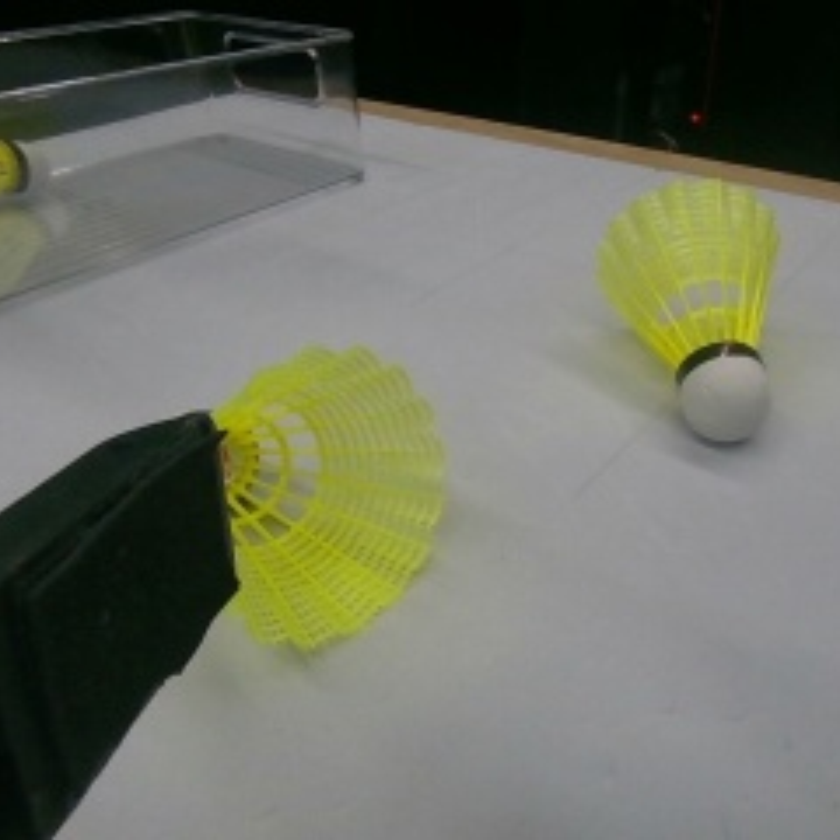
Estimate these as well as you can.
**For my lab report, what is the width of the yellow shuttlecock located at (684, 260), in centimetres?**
roughly 5.0 centimetres

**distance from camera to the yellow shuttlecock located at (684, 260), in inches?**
9.6 inches, roughly.

